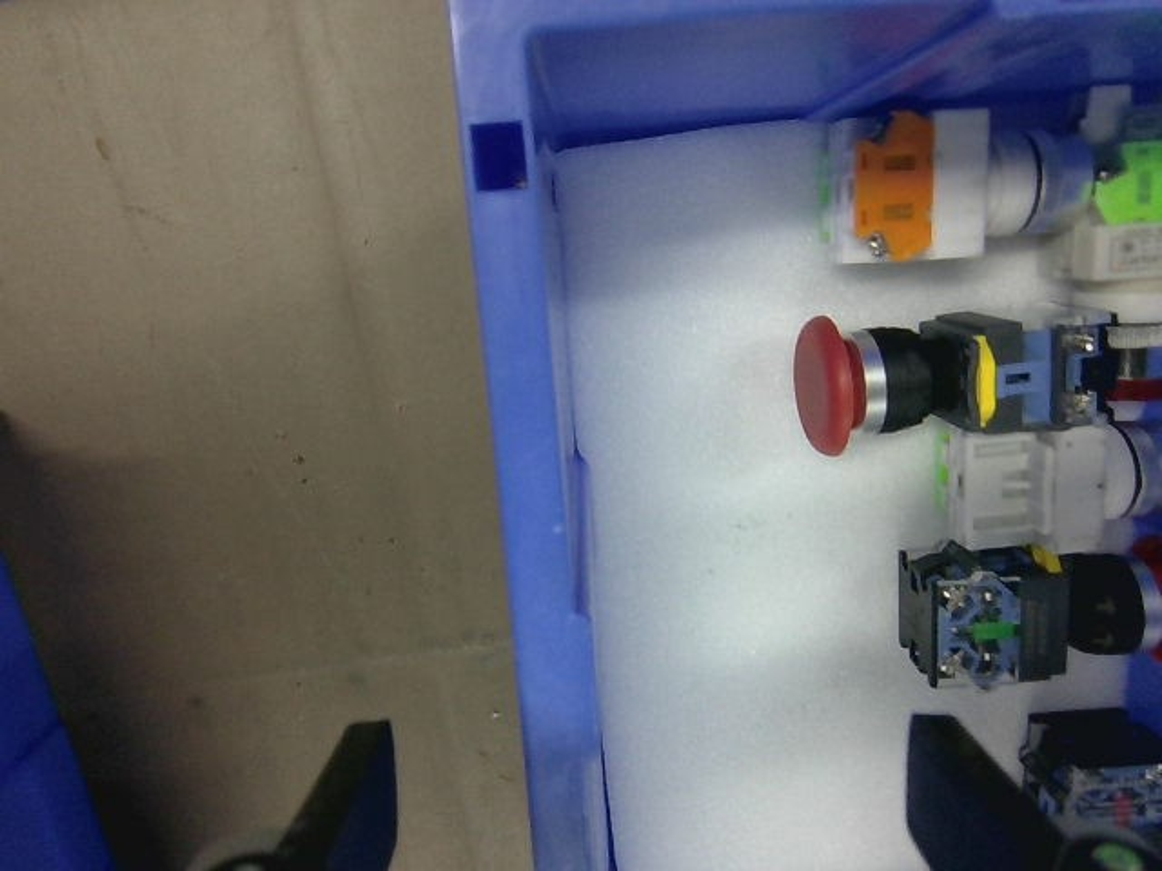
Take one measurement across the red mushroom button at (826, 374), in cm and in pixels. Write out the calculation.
True size ≈ 3.9 cm
Edges: (820, 316), (836, 456)
Size in pixels = √((836 − 820)² + (456 − 316)²) = 141 px
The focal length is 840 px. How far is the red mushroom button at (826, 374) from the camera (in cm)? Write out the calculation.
Depth = focal length × true size ÷ size in pixels = 840 × 3.9 ÷ 141 = 23.2 cm
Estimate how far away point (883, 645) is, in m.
0.284
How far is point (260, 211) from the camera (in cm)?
26.6
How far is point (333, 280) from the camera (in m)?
0.271
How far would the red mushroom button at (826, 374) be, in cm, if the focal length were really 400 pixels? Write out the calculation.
Depth = focal length × true size ÷ size in pixels = 400 × 3.9 ÷ 141 = 11.1 cm
